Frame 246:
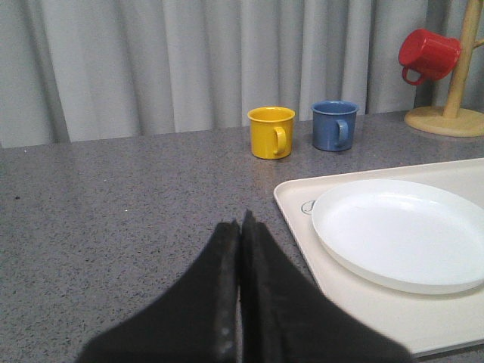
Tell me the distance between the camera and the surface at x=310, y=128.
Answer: 71.8 centimetres.
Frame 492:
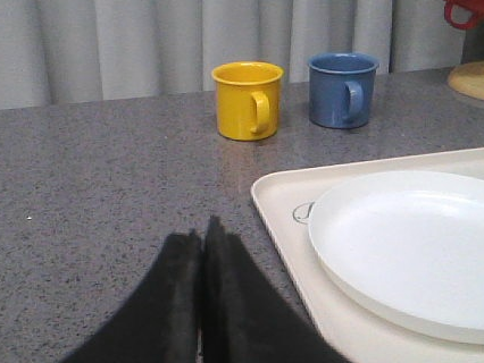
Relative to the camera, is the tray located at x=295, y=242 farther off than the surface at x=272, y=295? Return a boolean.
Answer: True
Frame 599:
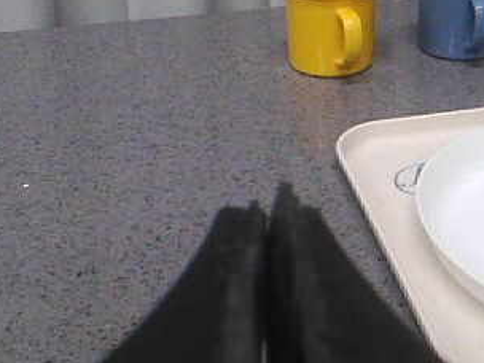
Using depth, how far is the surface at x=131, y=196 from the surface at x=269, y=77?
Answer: 18.3 centimetres.
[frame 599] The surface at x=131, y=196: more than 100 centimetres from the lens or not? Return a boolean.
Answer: False
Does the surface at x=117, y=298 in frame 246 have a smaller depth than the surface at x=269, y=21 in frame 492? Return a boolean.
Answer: True
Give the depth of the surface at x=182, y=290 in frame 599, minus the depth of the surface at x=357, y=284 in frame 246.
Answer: -24.2 centimetres.
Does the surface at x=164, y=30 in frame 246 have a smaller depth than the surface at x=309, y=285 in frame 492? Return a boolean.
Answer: False
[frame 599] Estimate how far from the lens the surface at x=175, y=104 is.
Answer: 56.1 centimetres.
